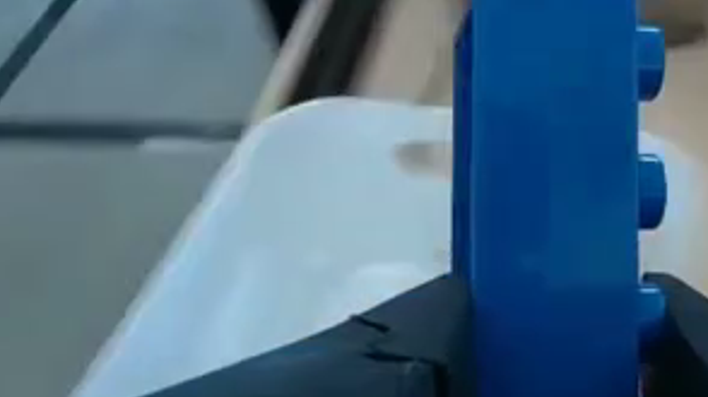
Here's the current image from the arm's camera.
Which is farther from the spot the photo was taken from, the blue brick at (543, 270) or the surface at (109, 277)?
The surface at (109, 277), it's more distant.
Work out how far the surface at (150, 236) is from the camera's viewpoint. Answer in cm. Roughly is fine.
160 centimetres.
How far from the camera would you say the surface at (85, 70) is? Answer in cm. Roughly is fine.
The surface at (85, 70) sits about 204 centimetres away.
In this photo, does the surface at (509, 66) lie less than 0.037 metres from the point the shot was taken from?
No.
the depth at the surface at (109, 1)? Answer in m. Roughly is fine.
It's 2.23 metres away.
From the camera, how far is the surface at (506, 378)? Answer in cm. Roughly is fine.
9 centimetres or so.
